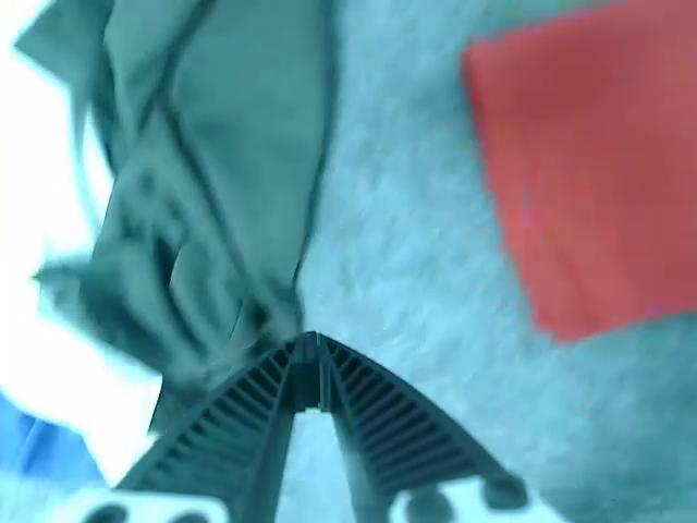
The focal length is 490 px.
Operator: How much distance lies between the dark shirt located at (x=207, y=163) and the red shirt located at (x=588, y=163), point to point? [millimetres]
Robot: 176mm.
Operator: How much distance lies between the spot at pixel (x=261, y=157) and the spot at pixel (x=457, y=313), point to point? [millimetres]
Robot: 123mm.
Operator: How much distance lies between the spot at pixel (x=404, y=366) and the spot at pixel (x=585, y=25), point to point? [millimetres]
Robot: 183mm.
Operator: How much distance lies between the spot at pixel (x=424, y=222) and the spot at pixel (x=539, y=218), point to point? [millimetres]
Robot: 55mm.
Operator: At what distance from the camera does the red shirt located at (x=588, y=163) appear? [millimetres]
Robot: 231mm.
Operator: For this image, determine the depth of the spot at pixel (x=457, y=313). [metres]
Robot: 0.251m.
